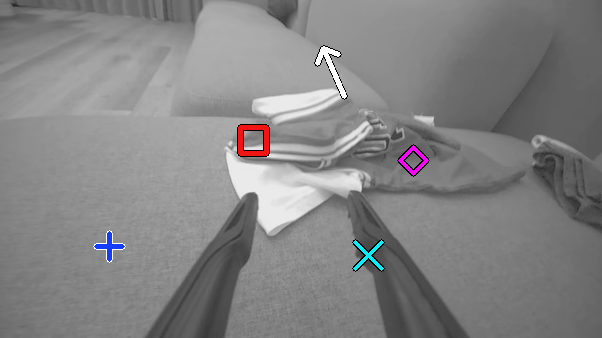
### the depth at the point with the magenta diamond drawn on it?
Maybe 11.6 inches.

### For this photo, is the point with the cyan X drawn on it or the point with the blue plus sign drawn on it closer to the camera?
the point with the cyan X drawn on it

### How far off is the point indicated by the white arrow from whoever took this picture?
Looks like 43.9 inches.

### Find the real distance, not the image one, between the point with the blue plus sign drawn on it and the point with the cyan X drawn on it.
~6.8 inches

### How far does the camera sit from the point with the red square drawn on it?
Its depth is about 9.1 inches.

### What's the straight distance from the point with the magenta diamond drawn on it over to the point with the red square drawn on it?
It comes to 8.0 inches.

